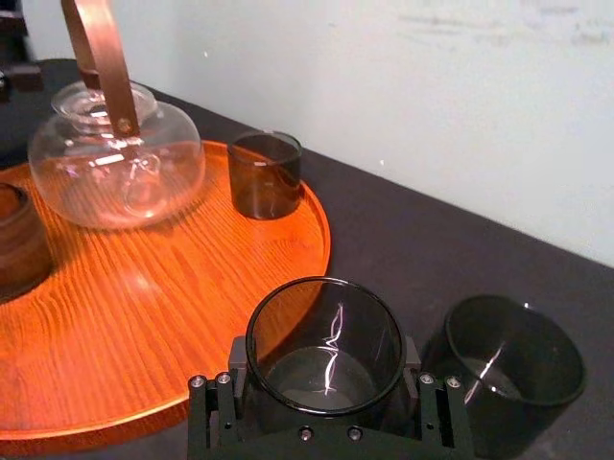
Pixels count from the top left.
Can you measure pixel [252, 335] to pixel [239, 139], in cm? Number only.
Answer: 22.7
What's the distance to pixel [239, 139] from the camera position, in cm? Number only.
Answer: 34.8
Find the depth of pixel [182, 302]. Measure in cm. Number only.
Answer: 26.6
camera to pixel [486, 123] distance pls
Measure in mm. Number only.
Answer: 345
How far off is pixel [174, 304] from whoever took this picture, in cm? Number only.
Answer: 26.4
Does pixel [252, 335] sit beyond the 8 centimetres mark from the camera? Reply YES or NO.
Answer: YES
